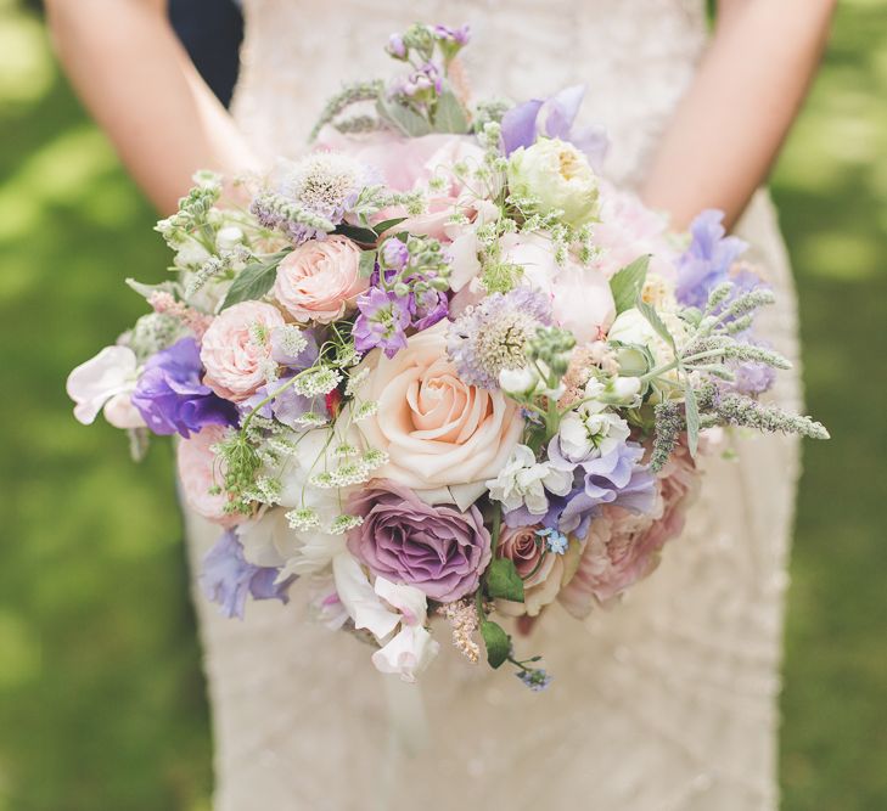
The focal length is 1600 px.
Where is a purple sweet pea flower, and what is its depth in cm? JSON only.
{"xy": [554, 125], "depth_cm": 70.3}
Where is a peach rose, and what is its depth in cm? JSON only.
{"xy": [436, 422], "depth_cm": 64.7}
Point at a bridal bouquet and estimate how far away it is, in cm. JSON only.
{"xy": [439, 365], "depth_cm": 65.0}
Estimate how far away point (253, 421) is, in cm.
65.6
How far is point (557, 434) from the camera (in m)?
0.647
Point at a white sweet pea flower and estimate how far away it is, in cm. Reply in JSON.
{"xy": [387, 618], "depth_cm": 66.1}
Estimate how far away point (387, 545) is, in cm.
66.1
